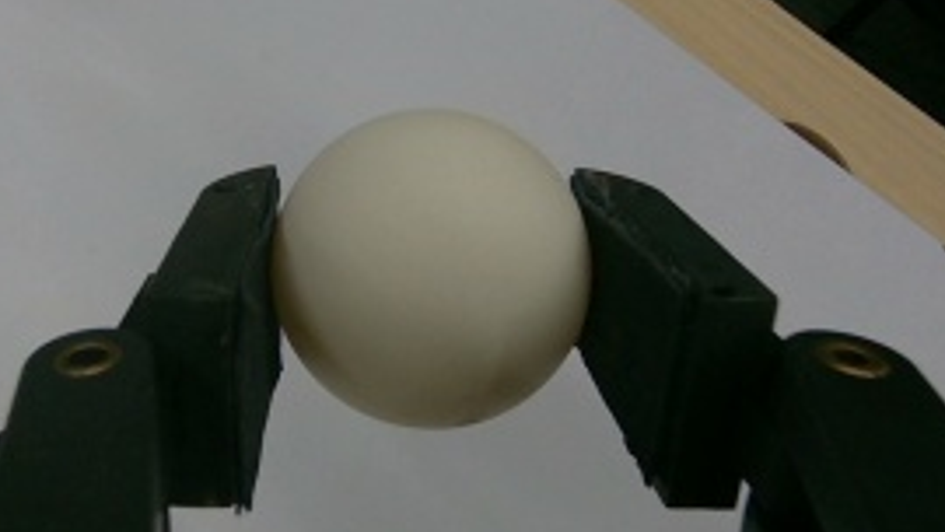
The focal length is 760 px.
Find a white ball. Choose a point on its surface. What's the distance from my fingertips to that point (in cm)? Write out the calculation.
Where the fingertips would meet: pixel (423, 228), depth ≈ 11.2 cm
White ball: pixel (428, 250), depth ≈ 8.0 cm
Forward = object depth - fingertip depth = 8.0 - 11.2 = -3.2 cm
Right of the fingertips ≈ -0.2 cm
Down from the fingertips ≈ 0.0 cm
Distance = sqrt(forward^2 + right^2 + down^2) = sqrt((-3.2)^2 + (-0.2)^2 + 0.0^2) = 3.2 cm
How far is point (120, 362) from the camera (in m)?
0.067
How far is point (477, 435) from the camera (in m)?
0.221
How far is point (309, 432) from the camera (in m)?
0.214
